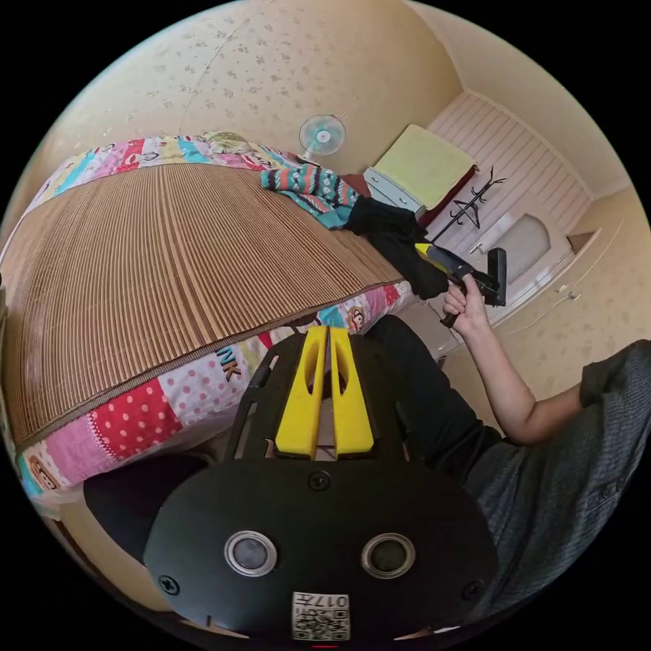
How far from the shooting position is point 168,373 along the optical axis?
0.602 ft

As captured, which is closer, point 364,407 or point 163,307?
point 364,407

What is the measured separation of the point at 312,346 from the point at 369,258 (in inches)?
26.21

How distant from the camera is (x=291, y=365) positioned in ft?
0.303

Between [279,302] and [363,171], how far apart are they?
2562 millimetres

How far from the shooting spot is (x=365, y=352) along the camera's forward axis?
10.1cm

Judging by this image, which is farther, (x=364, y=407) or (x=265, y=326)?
(x=265, y=326)

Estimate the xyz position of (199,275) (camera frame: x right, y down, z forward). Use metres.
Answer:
(-0.225, -0.102, 0.281)

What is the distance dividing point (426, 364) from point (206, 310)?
20.28 inches

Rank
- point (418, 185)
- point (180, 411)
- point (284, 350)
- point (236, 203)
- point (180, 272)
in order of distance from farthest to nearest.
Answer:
point (418, 185) > point (236, 203) > point (180, 272) > point (180, 411) > point (284, 350)

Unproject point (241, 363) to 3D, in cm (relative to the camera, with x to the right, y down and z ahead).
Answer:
(-12.4, 4.2, 25.5)

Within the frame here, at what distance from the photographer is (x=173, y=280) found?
0.809 ft

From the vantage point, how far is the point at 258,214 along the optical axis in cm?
48.5

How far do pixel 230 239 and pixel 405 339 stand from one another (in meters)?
0.522

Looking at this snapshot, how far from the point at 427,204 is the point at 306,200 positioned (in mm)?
1847

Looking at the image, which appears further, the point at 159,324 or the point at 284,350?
the point at 159,324

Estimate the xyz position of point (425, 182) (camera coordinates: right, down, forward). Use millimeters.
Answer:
(1106, -1722, 1605)

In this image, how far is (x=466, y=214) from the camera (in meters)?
1.634

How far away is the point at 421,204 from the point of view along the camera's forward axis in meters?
1.691

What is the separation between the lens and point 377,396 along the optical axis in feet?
0.259

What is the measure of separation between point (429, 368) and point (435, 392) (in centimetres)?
7.5

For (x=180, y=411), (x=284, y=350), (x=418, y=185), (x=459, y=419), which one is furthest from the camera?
(x=418, y=185)

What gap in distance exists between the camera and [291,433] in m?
0.065
